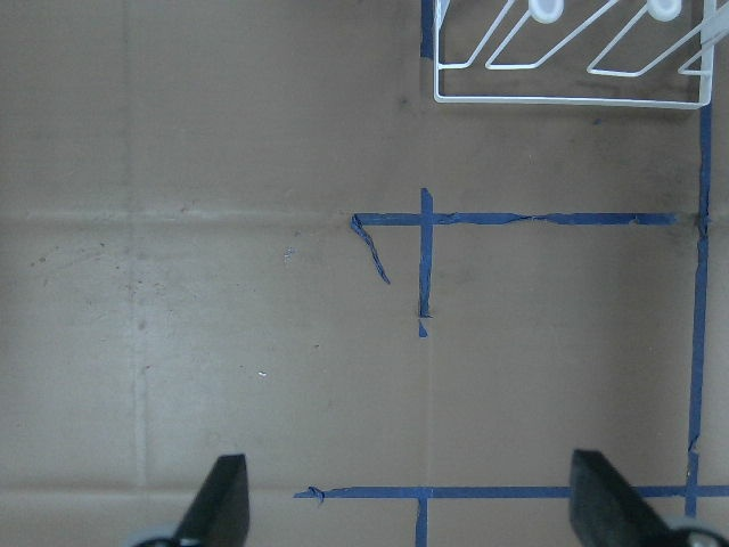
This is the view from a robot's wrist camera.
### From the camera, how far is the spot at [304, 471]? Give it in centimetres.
46.5 cm.

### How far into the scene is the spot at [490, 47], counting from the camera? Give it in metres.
0.443 m.

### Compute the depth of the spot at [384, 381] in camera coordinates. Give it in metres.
0.461 m.

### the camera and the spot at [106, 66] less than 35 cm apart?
Nope.

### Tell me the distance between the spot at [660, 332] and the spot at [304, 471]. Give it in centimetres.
33.3 cm.

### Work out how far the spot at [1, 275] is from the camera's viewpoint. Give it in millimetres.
453 mm.

